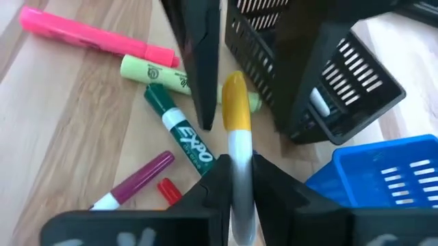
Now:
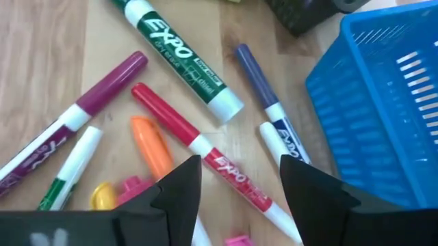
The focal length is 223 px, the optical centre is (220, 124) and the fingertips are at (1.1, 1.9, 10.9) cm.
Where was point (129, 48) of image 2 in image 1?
[160, 144]
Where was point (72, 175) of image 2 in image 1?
out of view
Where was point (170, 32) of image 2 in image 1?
[197, 139]
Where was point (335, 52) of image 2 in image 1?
[328, 173]
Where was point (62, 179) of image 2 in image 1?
out of view
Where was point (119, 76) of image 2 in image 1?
[148, 172]
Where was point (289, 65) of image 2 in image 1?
[290, 167]
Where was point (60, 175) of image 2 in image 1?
out of view
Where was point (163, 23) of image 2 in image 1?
[192, 131]
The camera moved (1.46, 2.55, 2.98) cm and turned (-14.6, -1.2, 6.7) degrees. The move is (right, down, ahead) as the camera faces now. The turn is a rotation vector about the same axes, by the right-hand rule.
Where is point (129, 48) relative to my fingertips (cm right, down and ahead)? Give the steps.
In image 1: (160, 144)
Lens distortion: small
With the camera's turn undone = (160, 144) rotated by (14.6, 1.2, -6.7) degrees = (164, 94)
Disparity in y = 94 - 48 = 46 px
Pixels from centre = 94 - 124 = -30 px
Depth = (focal length * move down - pixels from centre * move ahead) / disparity = (223 * 2.55 - (-30) * 2.98) / 46 = (568.65 - (-89.4)) / 46 = 658.05 / 46 = 14.3 cm
Right of the camera = (x - centre x) * depth / focal length = (129 - 220) * 14.3 / 223 = -5.8 cm
Down from the camera = (y - centre y) * depth / focal length = (48 - 124) * 14.3 / 223 = -4.9 cm
Offset = (right, down, depth) - fingertips = (-5.8, -4.9, 14.3) - (1.1, 1.9, 10.9) = (-6.9, -6.8, 3.4) cm
Between the fingers? no
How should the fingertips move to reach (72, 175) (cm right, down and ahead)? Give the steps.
In image 1: out of view, so can't triangulate
Depth ~ 11.3 cm
Right of the camera = (x - centre x) * depth / focal length = (72 - 220) * 11.3 / 223 = -7.5 cm
Down from the camera = (y - centre y) * depth / focal length = (175 - 124) * 11.3 / 223 = 2.6 cm
Offset = (right, down, depth) - fingertips = (-7.5, 2.6, 11.3) - (1.1, 1.9, 10.9) = (-8.6, 0.7, 0.4) cm
Between the fingers? no
